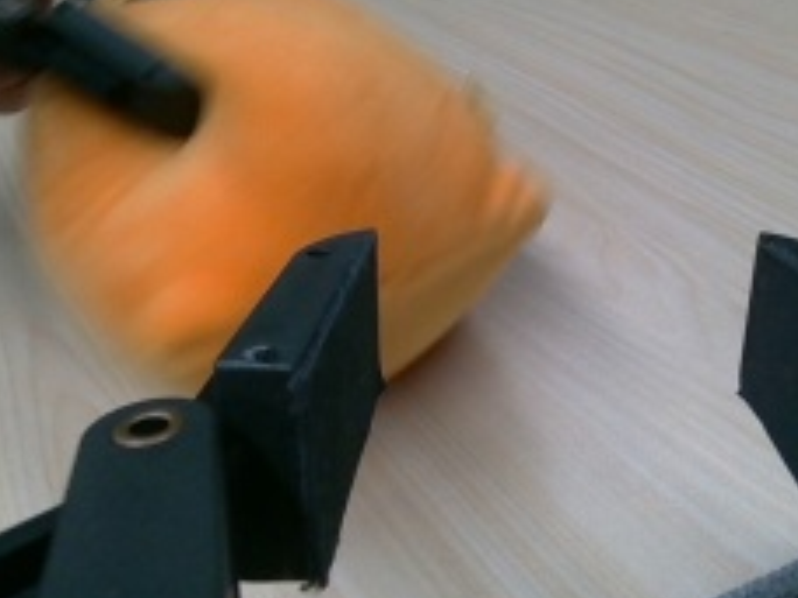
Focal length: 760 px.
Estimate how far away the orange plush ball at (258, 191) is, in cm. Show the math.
Actual size ≈ 10.1 cm
Edge pixels: (135, 356), (383, 26)
Size in the image = sqrt((383 - 135)^2 + (356 - 26)^2) = 413 px
Depth = focal length * actual size / size in the image = 760 * 10.1 / 413 = 18.6 cm
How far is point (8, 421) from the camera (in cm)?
24.2
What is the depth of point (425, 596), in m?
0.187
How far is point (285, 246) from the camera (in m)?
0.172
